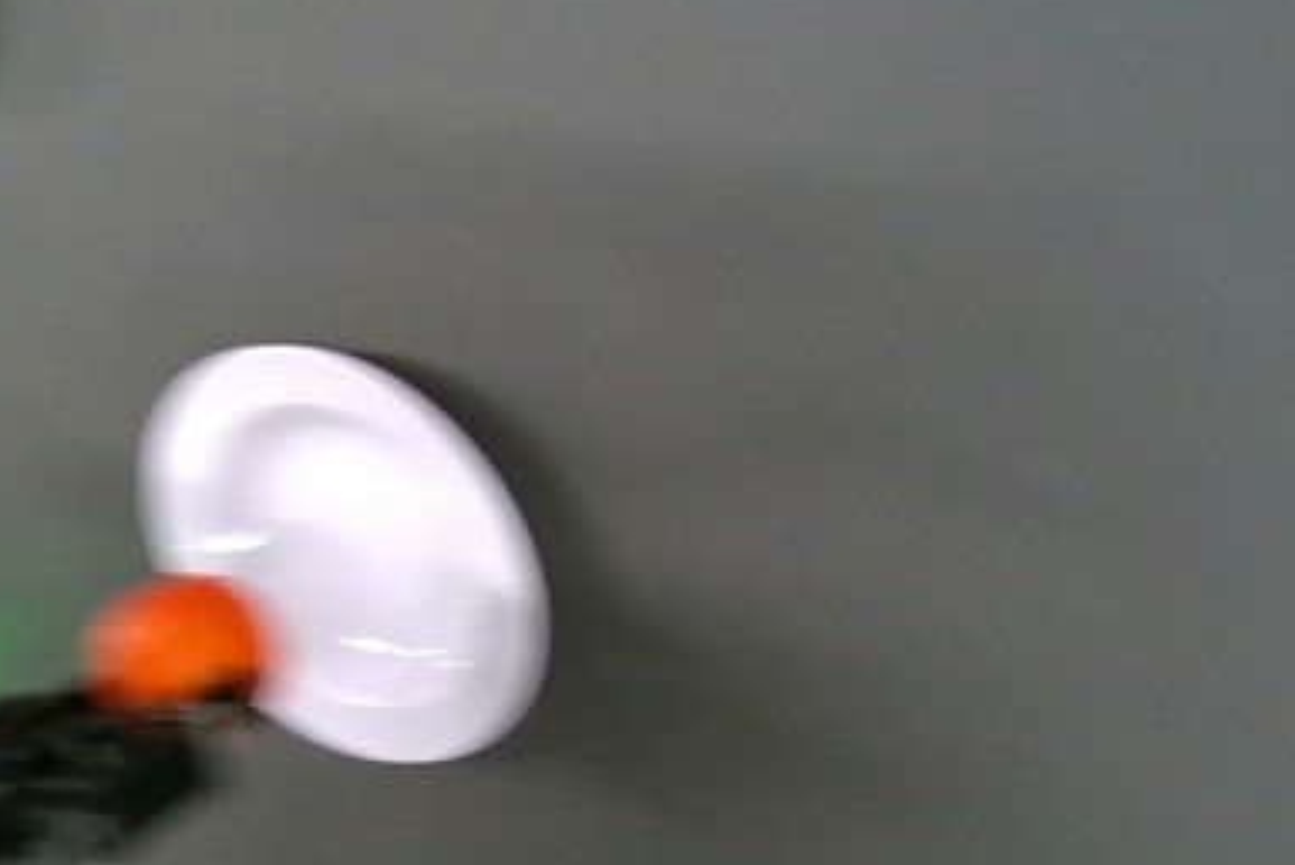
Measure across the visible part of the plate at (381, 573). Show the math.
Physical span ≈ 22.7 cm
Edge pixels: (206, 357), (493, 744)
Span in the image = √((493 − 206)² + (744 − 357)²) = 482 px
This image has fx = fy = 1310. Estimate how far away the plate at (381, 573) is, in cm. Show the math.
Depth = focal length × physical span / span in the image = 1310 × 22.7 / 482 = 61.7 cm
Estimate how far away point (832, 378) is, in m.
0.491
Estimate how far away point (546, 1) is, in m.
0.485
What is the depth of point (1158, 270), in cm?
41.9
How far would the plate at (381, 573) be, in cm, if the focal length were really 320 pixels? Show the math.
Depth = focal length × physical span / span in the image = 320 × 22.7 / 482 = 15.1 cm
